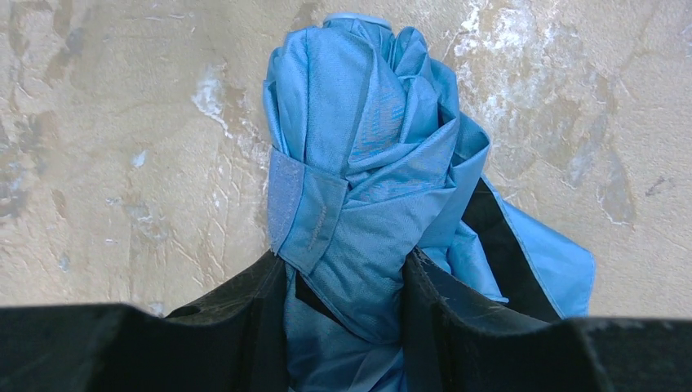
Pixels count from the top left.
What's the spatial distance between point <240, 361> and point <277, 223> (centimeters)? Round it. Leave out the unit. 4
When you look at this picture and think about how far things are from the camera, which would you say is nearer, point <494, 108> or the folded blue umbrella at <367, 155>? folded blue umbrella at <367, 155>
What's the distance from my viewpoint to point <482, 334> (centimeters)? Round it. Leave out the unit. 6
